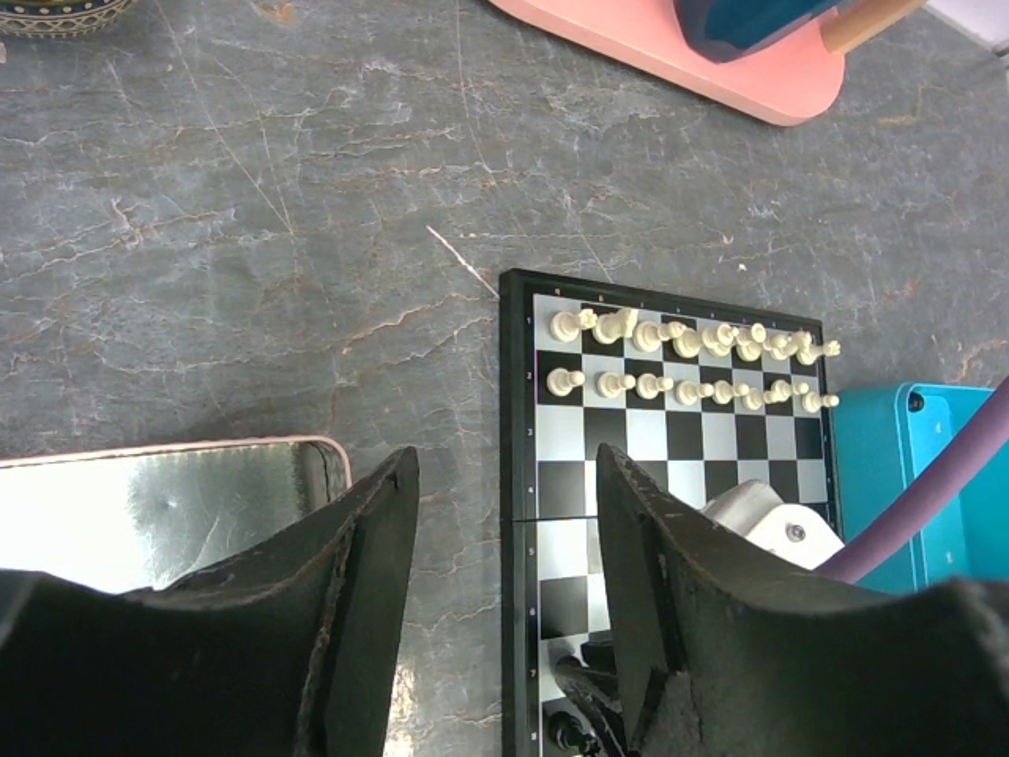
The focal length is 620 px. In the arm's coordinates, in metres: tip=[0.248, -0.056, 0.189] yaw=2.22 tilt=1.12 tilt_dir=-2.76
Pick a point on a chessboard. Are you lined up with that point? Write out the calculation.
Chessboard: pixel (702, 448)
Spot straight below the gripper: (338, 479)
Offset right in the picture ≈ 0.231 m
Offset up in the picture ≈ 0.019 m
Picture right, in the arm's axes = (cos(yaw), sin(yaw)) = (cos(2.22), sin(2.22)) = (-0.605, 0.797)
Picture up, in the arm's axes = (-sin(yaw), cos(yaw)) = (-0.797, -0.605)
Move = offset right × picture right + offset up × picture up = 0.231 × (-0.605, 0.797) + 0.019 × (-0.797, -0.605) = (-0.155, 0.173) m
New position = tip + move = (0.248, -0.056) + (-0.155, 0.173) = (0.093, 0.117) m
Length of the move = √((-0.155)² + 0.173²) = 0.232 m
Lined up (within 0.02 m)? 0.232 ≥ 0.02, so no
